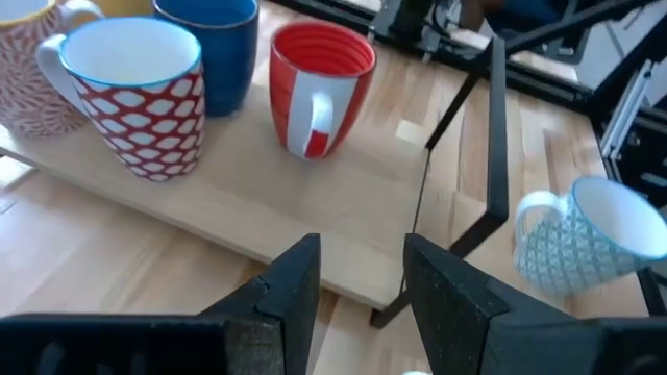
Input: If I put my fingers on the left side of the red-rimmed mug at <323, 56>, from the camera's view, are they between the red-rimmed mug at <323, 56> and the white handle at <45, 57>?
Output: yes
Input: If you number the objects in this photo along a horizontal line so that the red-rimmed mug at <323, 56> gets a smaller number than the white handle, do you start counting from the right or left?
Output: right
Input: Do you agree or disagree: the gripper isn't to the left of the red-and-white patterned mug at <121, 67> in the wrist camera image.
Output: agree
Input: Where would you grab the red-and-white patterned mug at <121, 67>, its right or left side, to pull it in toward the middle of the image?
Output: right
